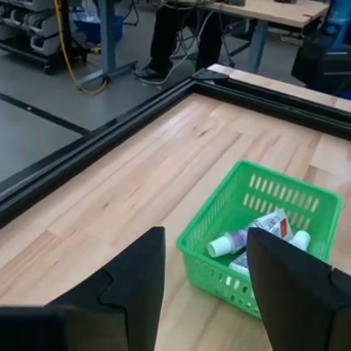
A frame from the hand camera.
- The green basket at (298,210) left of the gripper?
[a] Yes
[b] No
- b
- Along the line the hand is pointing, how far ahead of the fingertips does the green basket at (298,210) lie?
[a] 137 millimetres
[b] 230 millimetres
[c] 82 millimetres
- b
